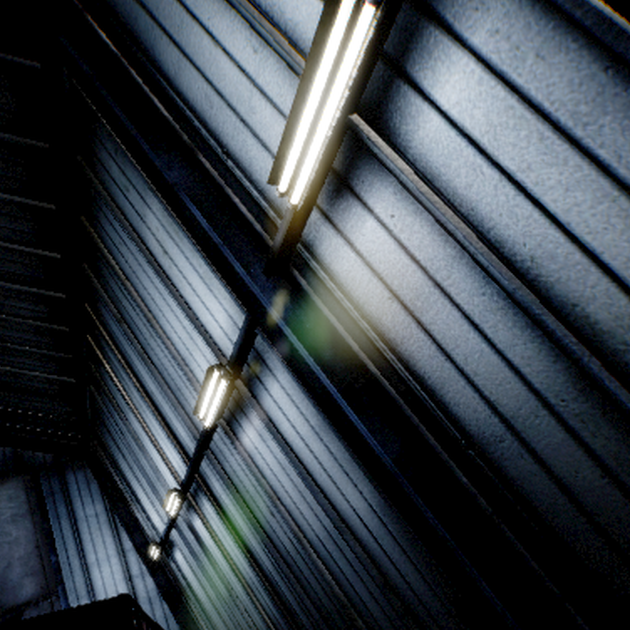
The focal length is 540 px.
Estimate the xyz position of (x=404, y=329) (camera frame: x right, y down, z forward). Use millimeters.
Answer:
(757, 149, 4787)

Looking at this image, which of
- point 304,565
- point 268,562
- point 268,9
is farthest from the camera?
point 268,562

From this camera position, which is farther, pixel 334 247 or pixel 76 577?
pixel 76 577

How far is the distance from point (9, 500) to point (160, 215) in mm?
15103

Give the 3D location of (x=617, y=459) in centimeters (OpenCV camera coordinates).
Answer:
(201, 99, 373)

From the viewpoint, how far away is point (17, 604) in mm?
15693

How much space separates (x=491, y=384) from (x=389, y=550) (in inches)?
122

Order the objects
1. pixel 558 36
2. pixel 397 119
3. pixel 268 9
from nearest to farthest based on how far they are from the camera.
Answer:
pixel 558 36, pixel 397 119, pixel 268 9

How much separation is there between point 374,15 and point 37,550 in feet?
62.9

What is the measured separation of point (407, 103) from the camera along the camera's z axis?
3.97 metres

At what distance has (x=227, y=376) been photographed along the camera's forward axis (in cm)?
695

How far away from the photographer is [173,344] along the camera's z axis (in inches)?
360

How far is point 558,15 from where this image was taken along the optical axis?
3.10 m

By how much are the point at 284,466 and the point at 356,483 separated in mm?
1634

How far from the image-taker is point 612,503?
3.88 metres

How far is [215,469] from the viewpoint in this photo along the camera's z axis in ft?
31.8

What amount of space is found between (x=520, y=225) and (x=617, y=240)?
0.58 meters

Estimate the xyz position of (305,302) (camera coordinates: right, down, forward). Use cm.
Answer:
(-12, -10, 561)

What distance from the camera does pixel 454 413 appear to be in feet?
15.4

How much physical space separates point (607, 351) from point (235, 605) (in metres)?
12.3

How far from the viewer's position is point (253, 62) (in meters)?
5.00

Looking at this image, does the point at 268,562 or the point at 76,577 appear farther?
the point at 76,577

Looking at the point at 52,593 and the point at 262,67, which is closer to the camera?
the point at 262,67
